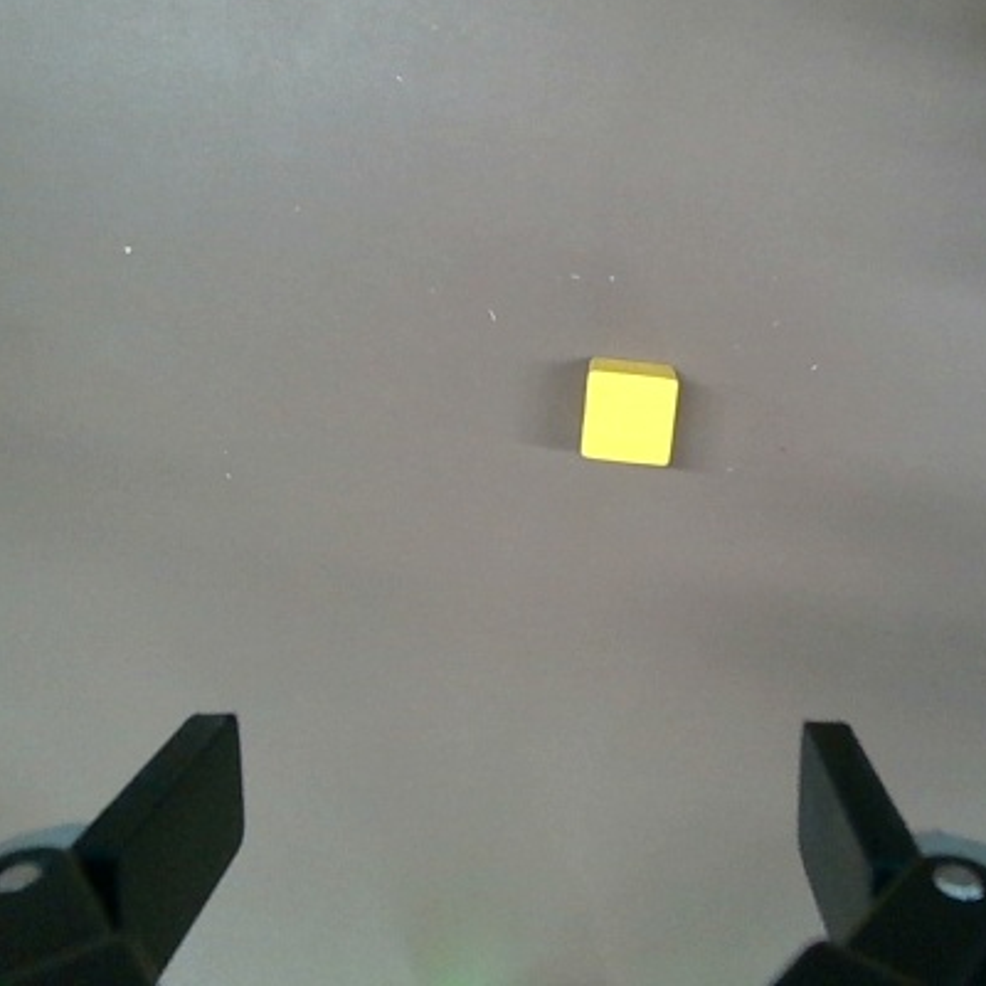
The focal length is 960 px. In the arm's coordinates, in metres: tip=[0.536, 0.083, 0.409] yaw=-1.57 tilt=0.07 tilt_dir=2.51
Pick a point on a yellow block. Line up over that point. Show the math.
Yellow block: at (627, 425)
Spot straight below the gripper: (592, 393)
Error right in the picture ≈ 0.019 m
Error up in the picture ≈ -0.018 m
Picture right, in the arm's axes = (cos(yaw), sin(yaw)) = (cos(-1.57), sin(-1.57)) = (0.001, -1.000)
Picture up, in the arm's axes = (-sin(yaw), cos(yaw)) = (1.000, 0.001)
Move = error right × picture right + error up × picture up = 0.019 × (0.001, -1.000) + (-0.018) × (1.000, 0.001) = (-0.018, -0.019) m
Target = tip + move = (0.536, 0.083) + (-0.018, -0.019) = (0.518, 0.064) m
Distance to move = √((-0.018)² + (-0.019)²) = 0.026 m
Lined up before moving (within 0.02 m)? 0.026 ≥ 0.02, so no
